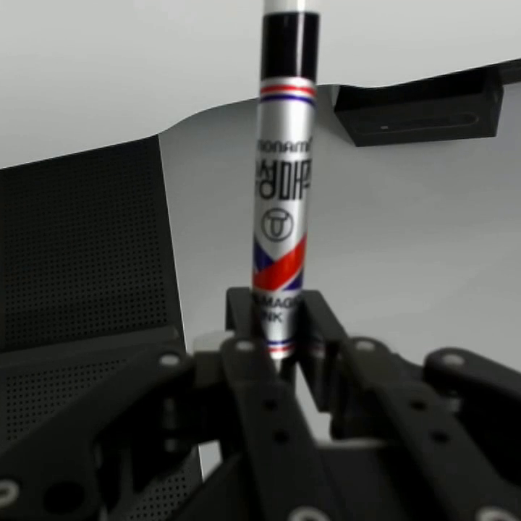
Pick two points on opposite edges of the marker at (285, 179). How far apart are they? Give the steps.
True size ≈ 1.5 cm
Endpoints: (255, 178), (310, 180)
Size in pixels = sqrt((310 - 255)^2 + (180 - 178)^2) = 55 px
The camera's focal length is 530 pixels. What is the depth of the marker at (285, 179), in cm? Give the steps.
Depth = focal length * true size / size in pixels = 530 * 1.5 / 55 = 14.5 cm
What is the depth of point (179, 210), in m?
0.904
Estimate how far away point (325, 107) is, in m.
0.915
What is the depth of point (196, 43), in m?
0.481
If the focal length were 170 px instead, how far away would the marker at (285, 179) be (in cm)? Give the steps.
Depth = focal length * true size / size in pixels = 170 * 1.5 / 55 = 4.6 cm
